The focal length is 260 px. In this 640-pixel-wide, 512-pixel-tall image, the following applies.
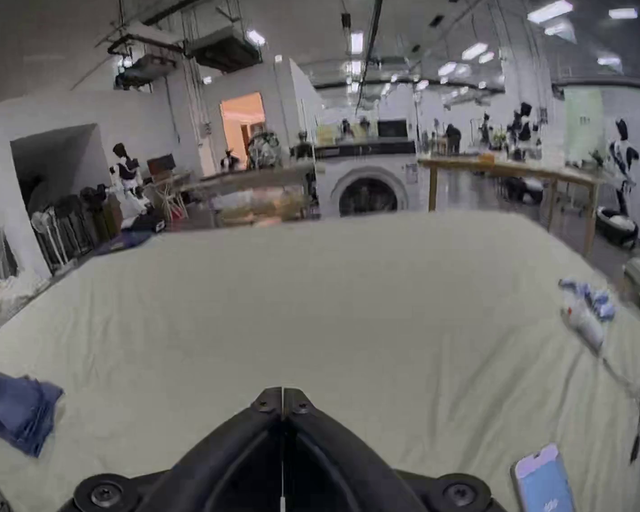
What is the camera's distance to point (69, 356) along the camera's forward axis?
348 millimetres

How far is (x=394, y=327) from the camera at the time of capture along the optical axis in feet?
1.385

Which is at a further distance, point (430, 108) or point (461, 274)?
point (430, 108)

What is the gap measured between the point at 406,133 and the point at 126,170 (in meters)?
7.321

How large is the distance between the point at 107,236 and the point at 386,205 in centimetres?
487.4

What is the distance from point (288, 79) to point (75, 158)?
5.186 metres

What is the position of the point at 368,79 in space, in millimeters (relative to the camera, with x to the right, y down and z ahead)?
(1658, -5357, 6632)

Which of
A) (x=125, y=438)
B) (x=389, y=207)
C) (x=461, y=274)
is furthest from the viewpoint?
(x=389, y=207)

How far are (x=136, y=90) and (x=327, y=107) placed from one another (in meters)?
5.500

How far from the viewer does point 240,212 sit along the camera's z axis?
74.96 inches

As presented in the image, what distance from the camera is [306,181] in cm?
166.0

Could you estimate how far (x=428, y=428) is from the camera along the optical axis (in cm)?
25.0

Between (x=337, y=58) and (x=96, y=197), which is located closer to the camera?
(x=96, y=197)

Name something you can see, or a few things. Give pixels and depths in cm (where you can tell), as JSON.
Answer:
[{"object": "phone", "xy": [546, 508]}, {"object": "folded blue cloth", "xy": [19, 419]}, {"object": "pale green table", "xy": [318, 316], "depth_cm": 46.7}]

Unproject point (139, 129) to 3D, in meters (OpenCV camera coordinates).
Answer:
(-3.837, -2.939, 4.270)

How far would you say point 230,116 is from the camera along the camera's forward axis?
5.738 meters

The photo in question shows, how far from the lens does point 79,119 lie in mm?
2800

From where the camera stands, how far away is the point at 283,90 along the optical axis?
17.626 ft
